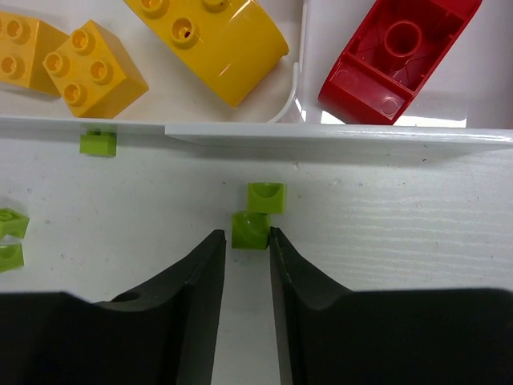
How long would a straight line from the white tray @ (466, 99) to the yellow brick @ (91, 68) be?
roughly 159 millimeters
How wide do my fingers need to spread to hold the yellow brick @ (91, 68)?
I'd estimate 35 millimeters.
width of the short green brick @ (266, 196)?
I'd put it at 16 millimeters.
